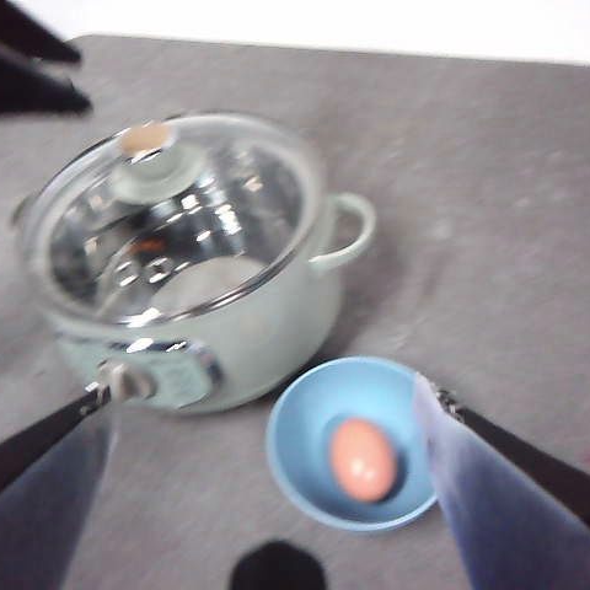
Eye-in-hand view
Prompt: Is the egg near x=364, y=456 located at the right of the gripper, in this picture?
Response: yep

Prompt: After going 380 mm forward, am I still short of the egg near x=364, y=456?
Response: nope

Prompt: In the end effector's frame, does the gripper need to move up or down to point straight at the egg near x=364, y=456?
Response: down

